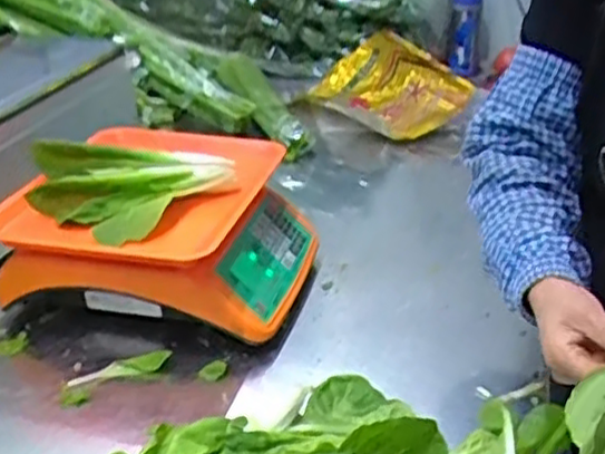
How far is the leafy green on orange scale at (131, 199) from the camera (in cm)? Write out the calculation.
Edge pixels: (34, 162), (235, 180)
Physical span: about 20.0 cm
Span in pixels = sqrt((235 - 34)^2 + (180 - 162)^2) = 202 px
Focal length: about 800 px
Depth = focal length * physical span / span in pixels = 800 * 20.0 / 202 = 79.2 cm
